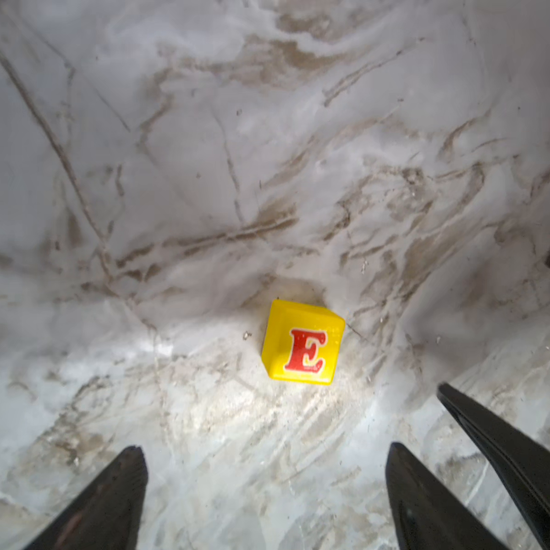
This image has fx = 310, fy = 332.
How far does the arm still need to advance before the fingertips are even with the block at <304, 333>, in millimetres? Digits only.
42
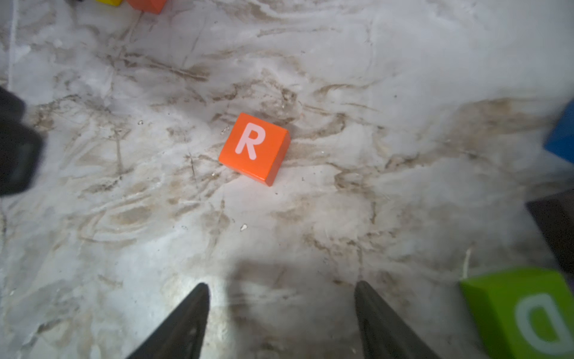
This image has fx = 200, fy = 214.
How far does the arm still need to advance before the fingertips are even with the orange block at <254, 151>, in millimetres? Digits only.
41
